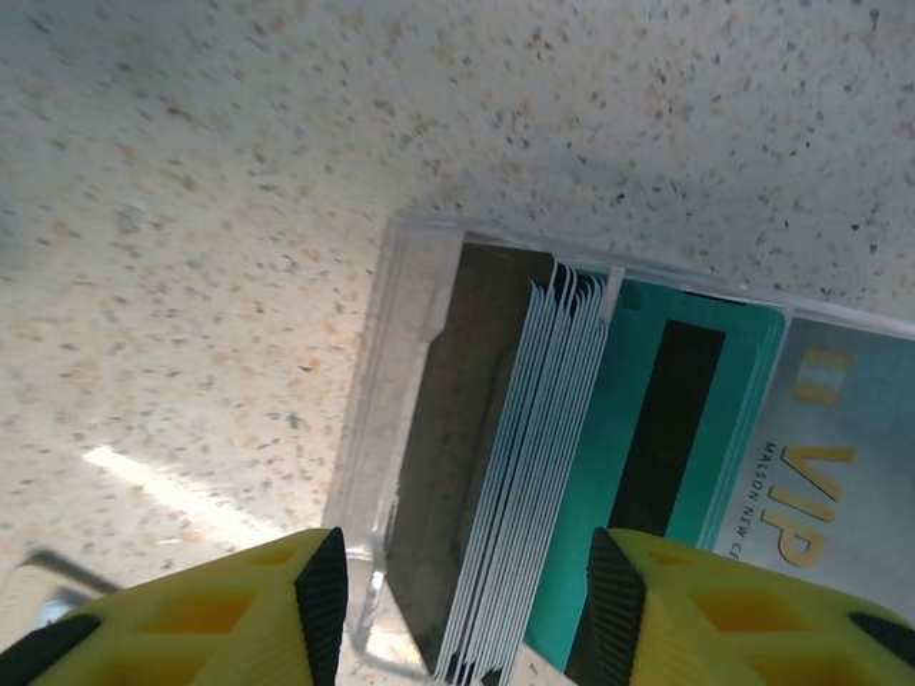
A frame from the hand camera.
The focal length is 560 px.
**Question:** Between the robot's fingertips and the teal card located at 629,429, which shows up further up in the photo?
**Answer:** the teal card located at 629,429

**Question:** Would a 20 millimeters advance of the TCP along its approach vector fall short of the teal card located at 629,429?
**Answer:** yes

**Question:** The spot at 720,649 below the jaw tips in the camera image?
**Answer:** yes

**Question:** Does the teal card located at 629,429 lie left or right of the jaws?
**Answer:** right

